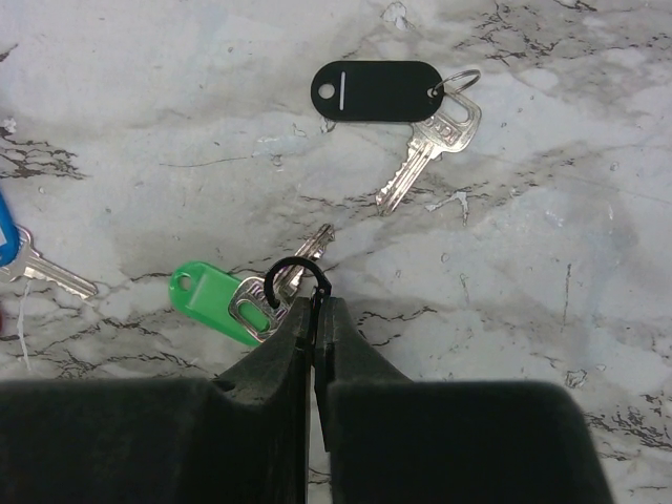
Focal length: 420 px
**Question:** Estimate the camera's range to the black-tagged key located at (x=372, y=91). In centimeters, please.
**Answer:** ~15.3 centimeters

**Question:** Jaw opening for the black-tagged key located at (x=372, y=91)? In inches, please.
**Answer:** ~0.9 inches

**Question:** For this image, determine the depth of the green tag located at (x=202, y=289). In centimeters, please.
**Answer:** ~16.5 centimeters

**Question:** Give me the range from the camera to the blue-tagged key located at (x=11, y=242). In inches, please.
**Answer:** ~6.7 inches

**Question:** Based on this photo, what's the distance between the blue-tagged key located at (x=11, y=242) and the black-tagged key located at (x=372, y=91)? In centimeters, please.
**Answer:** ~15.9 centimeters

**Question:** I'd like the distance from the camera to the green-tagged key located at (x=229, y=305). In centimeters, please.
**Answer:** ~16.4 centimeters

